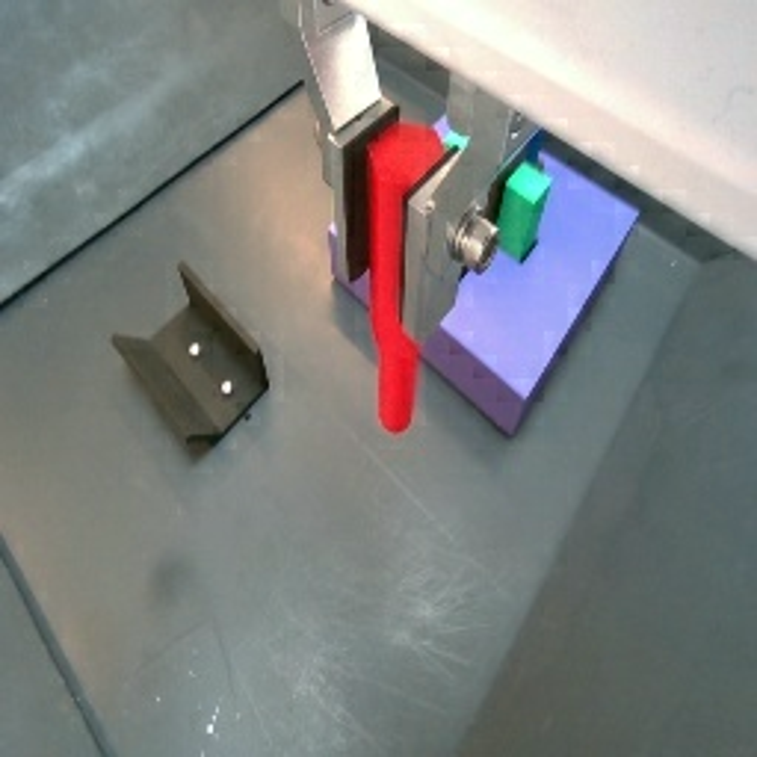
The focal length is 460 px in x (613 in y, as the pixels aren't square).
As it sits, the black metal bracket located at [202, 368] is 0.04 meters tall.
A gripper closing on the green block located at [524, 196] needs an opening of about 0.04 meters.
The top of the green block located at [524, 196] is 0.11 meters above the table.
